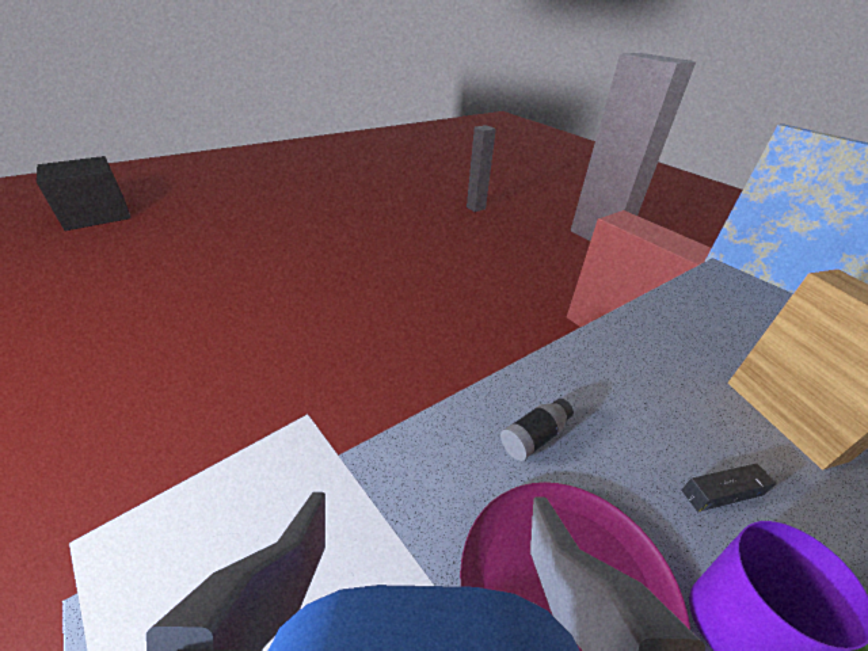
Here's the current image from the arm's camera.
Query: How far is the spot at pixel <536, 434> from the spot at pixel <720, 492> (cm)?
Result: 21.3
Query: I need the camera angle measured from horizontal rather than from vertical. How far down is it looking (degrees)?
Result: 40
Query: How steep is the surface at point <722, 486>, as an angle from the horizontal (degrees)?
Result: 0
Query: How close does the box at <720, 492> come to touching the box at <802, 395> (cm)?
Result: 10.6
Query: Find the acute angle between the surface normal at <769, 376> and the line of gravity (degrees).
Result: 90
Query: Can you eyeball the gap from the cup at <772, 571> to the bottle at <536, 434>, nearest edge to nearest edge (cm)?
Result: 19.5
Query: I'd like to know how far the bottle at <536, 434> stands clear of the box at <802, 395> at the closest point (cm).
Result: 28.8
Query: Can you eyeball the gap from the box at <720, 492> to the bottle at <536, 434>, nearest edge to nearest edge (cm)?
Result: 14.7
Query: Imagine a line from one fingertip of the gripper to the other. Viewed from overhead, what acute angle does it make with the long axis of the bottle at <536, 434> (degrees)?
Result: 38
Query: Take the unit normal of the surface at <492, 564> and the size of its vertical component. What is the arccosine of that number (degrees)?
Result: 0
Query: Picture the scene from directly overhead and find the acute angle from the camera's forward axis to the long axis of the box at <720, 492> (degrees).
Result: 74
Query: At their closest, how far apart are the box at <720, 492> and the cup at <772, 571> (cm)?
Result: 6.7
